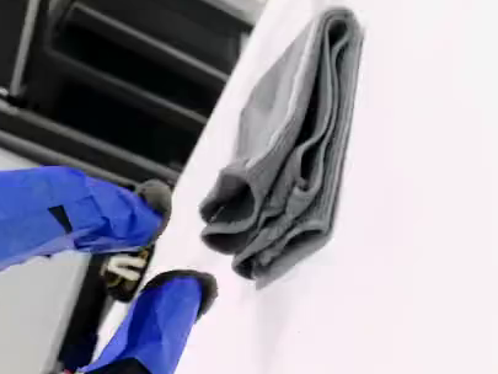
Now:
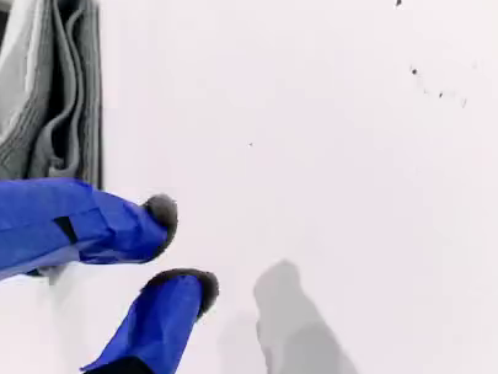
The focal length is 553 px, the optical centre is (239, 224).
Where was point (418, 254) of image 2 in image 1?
out of view
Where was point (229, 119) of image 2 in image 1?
out of view
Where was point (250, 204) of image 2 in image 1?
out of view
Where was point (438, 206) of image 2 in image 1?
out of view
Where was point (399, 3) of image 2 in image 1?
out of view
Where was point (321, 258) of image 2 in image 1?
out of view
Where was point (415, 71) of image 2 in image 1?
out of view
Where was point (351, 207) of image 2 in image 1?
out of view
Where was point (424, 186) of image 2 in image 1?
out of view
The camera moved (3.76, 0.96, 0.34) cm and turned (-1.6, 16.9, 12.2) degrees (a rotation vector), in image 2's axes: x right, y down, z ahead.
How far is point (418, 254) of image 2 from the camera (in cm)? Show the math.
In image 1: out of view, so can't triangulate
Depth by eye: about 12.4 cm
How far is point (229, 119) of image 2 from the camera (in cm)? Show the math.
In image 1: out of view, so can't triangulate
Depth by eye: about 20.0 cm
